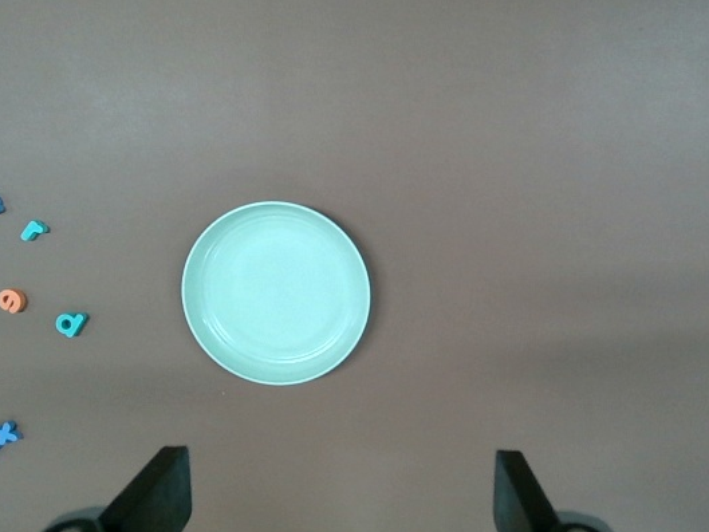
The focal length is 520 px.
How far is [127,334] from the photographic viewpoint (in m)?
0.598

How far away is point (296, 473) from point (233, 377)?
0.139 meters

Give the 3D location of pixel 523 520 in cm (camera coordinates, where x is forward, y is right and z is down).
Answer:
(11.5, 3.9, 5.8)

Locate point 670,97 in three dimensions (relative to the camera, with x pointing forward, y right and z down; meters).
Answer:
(0.507, 0.320, -0.171)

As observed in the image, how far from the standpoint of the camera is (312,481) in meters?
0.614

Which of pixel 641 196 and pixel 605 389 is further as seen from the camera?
pixel 605 389

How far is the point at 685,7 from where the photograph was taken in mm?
491

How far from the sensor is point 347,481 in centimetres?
61.1

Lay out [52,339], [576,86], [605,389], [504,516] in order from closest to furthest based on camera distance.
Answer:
1. [504,516]
2. [576,86]
3. [605,389]
4. [52,339]

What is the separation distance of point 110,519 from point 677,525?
27.21 inches

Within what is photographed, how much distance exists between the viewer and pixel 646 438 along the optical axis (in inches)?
22.51

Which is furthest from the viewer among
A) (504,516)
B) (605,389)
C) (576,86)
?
(605,389)

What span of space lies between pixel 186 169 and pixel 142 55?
121mm

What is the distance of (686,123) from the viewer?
51.0 cm

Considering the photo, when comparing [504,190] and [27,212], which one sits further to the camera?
[27,212]

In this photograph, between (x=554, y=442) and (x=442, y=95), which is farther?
(x=554, y=442)

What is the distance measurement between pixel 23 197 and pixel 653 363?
715 millimetres

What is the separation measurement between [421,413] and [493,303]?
5.95 inches

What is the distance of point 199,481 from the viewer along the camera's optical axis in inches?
24.64

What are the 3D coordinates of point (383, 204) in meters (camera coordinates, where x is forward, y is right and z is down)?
(0.549, 0.032, -0.065)

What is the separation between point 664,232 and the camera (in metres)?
0.531

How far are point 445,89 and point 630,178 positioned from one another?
0.214 m

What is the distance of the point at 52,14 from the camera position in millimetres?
540
